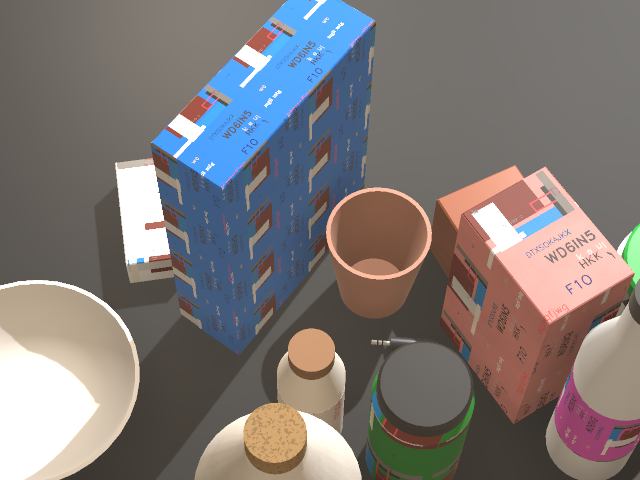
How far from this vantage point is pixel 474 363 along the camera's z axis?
0.99 meters

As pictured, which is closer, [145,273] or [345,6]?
[345,6]

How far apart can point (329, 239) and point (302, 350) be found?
0.373ft

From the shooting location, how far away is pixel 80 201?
3.511 feet

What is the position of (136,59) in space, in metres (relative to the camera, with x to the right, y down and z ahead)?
(-0.151, -0.149, 1.137)

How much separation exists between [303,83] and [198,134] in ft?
0.24

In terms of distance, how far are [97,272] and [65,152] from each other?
11.2cm

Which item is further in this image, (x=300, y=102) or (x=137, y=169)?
(x=137, y=169)

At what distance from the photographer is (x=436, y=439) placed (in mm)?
858

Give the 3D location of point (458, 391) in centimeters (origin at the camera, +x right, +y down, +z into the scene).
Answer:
(8.6, 9.4, 85.4)

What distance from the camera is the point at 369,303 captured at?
99.2 centimetres

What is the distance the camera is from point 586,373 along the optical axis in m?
0.85

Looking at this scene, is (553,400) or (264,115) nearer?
(264,115)

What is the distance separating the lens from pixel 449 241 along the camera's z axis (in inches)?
39.42

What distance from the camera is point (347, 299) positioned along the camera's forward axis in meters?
1.01

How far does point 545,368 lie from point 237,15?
1.407 ft

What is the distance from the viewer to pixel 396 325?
102.1 centimetres
